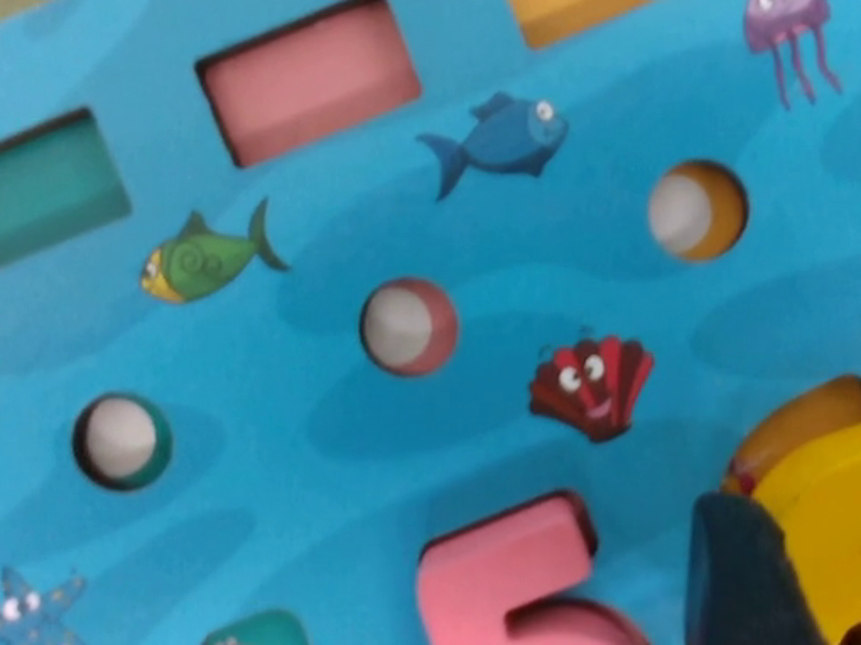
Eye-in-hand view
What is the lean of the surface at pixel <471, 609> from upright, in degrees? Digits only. 88
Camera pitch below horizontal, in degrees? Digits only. 85
